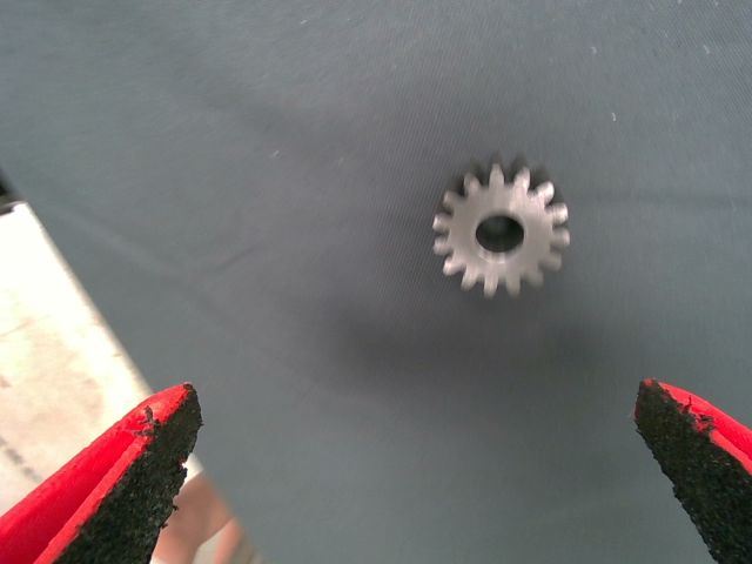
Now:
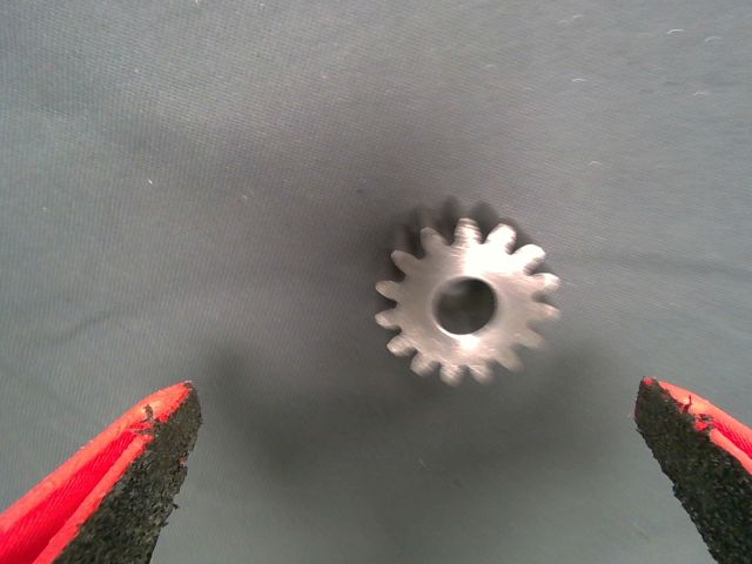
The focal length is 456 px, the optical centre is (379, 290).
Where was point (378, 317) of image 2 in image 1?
[436, 244]
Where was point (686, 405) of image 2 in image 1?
on the gripper
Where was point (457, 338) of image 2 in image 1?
[494, 258]
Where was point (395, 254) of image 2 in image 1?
[446, 195]
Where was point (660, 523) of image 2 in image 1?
hidden
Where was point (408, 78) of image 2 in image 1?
[457, 62]
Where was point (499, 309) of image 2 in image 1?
[526, 236]
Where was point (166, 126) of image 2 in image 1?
[285, 113]
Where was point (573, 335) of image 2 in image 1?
[603, 261]
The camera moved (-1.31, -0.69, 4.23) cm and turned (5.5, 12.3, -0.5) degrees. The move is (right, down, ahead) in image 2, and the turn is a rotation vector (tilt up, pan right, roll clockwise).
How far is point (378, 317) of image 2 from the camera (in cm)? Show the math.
In image 1: (436, 244)
Lens distortion: small
With the camera's turn undone = (436, 244) rotated by (-5.5, -12.3, 0.5) degrees = (338, 288)
Parallax in x = 338 − 378 = -40 px
Pixels from centre = 338 − 379 = -41 px
Depth = (focal length × move right − pixels from centre × move ahead) ÷ parallax = (456 × (-1.31) − (-41) × 4.23) ÷ (-40) = (-597.36 − (-173.43)) ÷ (-40) = -423.93 ÷ (-40) = 10.6 cm
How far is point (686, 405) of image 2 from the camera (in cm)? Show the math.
In image 1: it moves with the camera, so can't triangulate
Depth by eye ≈ 8.2 cm
